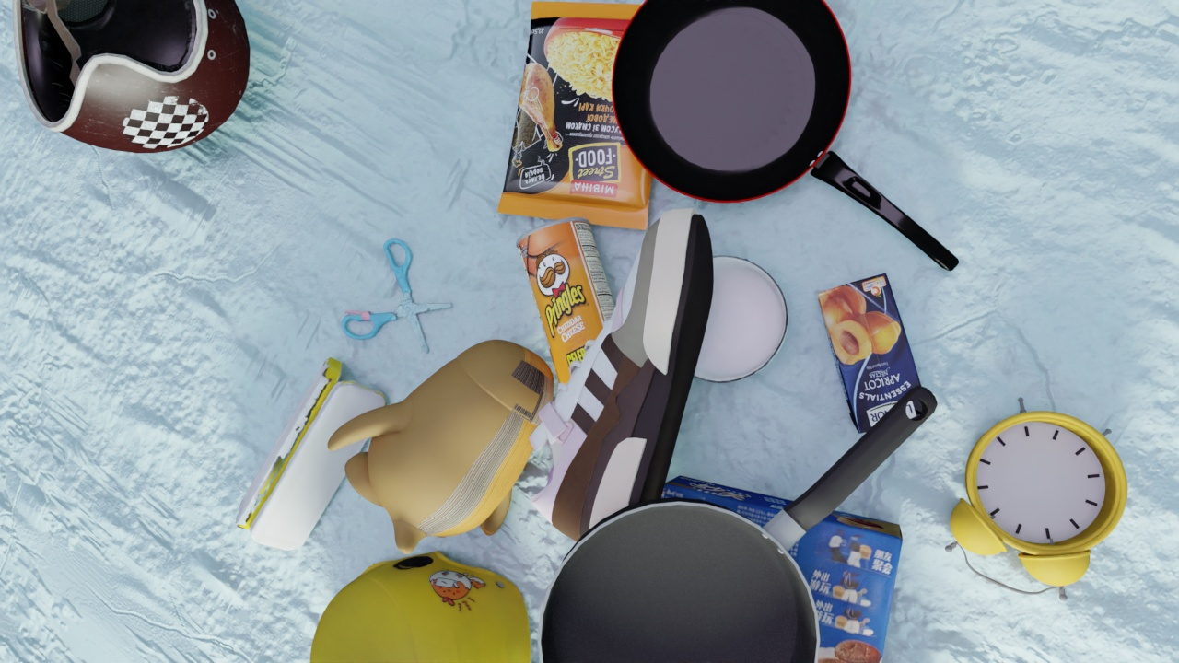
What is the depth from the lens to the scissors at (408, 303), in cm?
91.3
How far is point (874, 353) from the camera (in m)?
0.717
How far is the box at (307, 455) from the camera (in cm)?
92.3
